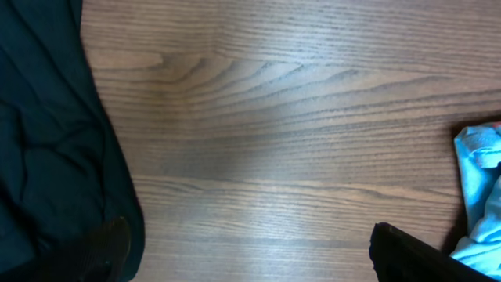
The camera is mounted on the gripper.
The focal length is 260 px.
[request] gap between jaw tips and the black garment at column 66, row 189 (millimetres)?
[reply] 244 millimetres, roughly.
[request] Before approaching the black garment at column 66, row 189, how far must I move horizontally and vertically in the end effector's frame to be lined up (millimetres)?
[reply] Move 186 millimetres left and 82 millimetres down.
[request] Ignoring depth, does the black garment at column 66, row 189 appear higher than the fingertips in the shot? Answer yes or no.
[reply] Yes.
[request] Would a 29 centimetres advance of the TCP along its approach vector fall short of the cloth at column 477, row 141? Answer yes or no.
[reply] no
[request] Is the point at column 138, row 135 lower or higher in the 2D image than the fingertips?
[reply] The point at column 138, row 135 is higher in the 2D image.
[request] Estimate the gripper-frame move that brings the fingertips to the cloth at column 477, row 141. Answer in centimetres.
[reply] Go 21.7 centimetres right, 3.3 centimetres down and 14.6 centimetres forward.
